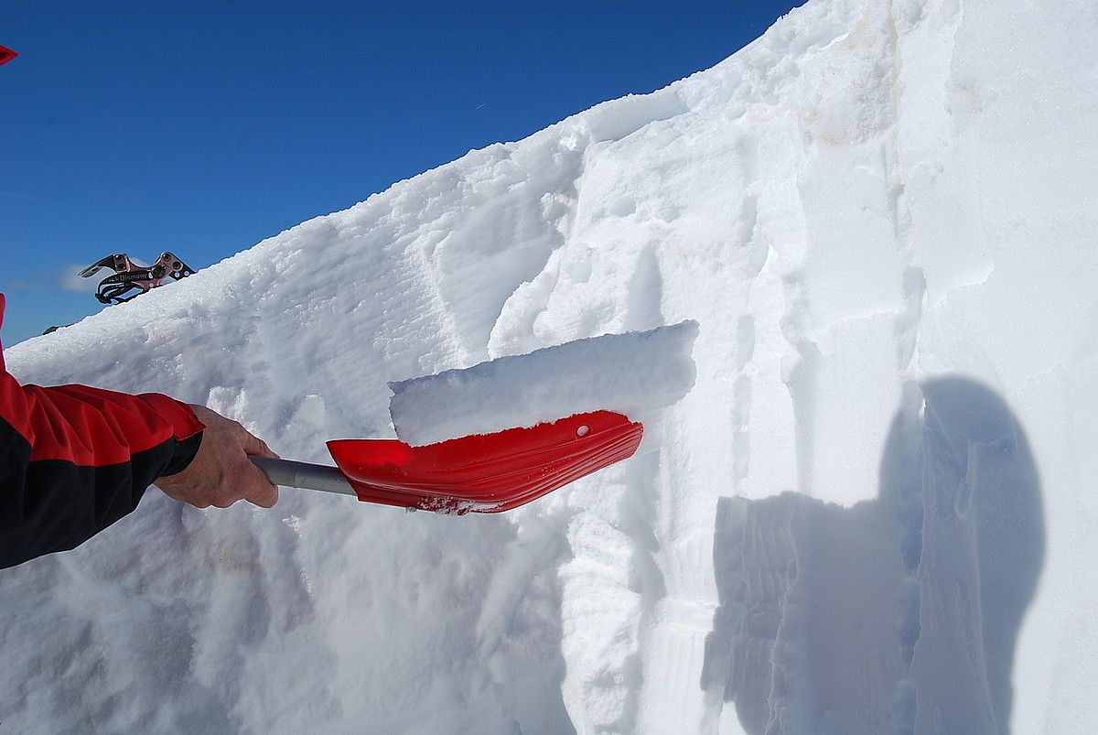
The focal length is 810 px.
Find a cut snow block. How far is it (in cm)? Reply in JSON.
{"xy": [549, 384], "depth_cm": 67.8}
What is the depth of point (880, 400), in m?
0.770
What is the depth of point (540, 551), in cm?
90.9
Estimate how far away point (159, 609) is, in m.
0.754
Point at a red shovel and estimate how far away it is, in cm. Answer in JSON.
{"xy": [468, 464], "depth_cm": 74.4}
